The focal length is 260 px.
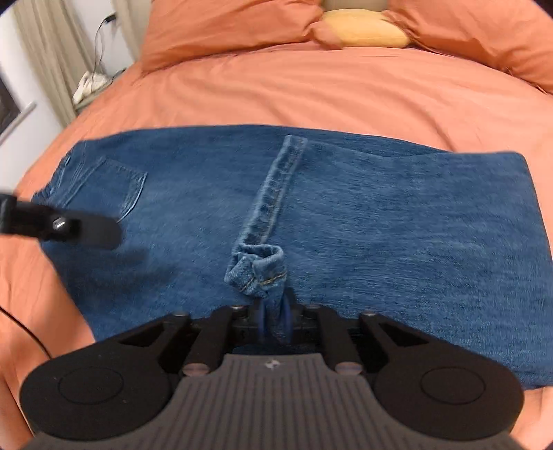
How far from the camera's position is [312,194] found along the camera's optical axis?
0.577 feet

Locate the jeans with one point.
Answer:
[380, 215]

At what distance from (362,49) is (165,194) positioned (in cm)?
54.2

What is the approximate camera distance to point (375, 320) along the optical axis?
8.3 centimetres

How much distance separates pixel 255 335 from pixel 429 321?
0.09 metres

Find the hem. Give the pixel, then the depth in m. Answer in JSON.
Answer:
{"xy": [257, 268], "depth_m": 0.140}

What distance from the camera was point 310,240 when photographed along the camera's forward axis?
6.20 inches

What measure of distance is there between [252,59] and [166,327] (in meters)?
0.63

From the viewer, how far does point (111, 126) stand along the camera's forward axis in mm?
506

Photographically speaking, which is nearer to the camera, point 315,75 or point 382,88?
point 382,88

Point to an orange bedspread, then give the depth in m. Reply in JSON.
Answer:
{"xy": [311, 90], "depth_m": 0.364}

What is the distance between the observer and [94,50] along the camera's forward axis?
1.09m

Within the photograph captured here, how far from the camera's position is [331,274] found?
0.14m

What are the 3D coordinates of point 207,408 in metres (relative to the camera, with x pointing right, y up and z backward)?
(-0.014, -0.036, -0.043)

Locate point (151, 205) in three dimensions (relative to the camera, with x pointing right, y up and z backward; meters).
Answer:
(-0.110, 0.024, -0.210)

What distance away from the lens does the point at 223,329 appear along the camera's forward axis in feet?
0.26

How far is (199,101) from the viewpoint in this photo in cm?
43.0

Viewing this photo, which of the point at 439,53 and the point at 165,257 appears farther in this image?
the point at 439,53

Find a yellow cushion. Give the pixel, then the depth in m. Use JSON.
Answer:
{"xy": [363, 31], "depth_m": 0.458}

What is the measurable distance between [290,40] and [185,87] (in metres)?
0.28

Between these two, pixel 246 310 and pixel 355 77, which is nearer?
pixel 246 310
